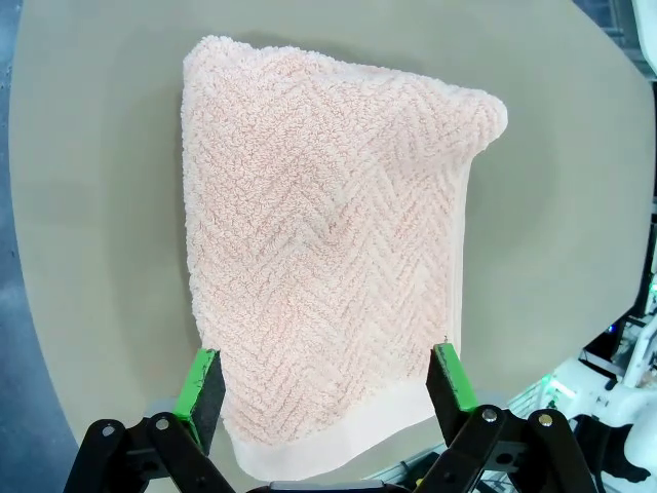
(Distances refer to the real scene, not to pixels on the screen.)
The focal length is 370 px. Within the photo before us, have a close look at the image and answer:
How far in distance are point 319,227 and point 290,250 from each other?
2.0 centimetres

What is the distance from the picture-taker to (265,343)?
195 mm

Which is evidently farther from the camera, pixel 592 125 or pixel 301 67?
pixel 592 125

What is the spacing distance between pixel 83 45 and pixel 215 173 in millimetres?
121

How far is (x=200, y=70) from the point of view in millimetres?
162

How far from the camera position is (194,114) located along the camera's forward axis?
163 mm

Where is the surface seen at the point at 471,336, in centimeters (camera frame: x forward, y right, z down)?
(38.1, 15.8, 9.2)

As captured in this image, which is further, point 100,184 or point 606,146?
point 606,146

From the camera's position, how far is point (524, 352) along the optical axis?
0.456 meters

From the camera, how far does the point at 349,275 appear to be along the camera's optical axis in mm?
212

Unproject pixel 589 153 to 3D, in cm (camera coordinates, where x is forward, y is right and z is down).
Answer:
(44.7, 39.1, -14.8)

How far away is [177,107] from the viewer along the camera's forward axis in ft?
0.652

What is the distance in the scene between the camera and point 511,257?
1.266 feet

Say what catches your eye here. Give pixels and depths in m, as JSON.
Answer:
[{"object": "herringbone weave", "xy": [329, 258], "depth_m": 0.203}]

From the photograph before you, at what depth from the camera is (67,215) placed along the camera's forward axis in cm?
18.0

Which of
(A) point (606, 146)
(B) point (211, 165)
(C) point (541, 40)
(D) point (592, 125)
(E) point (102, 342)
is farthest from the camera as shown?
(A) point (606, 146)

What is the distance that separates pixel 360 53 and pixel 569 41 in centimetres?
36.8

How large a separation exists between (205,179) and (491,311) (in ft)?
1.122
